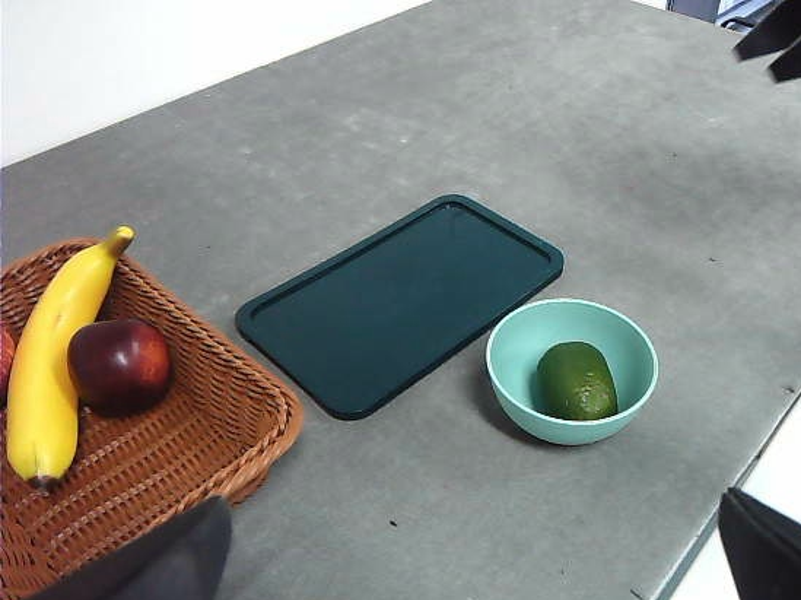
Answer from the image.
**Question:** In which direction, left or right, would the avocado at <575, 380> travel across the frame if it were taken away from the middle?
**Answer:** right

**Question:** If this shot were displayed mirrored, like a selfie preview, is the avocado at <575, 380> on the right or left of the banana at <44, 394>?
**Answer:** left

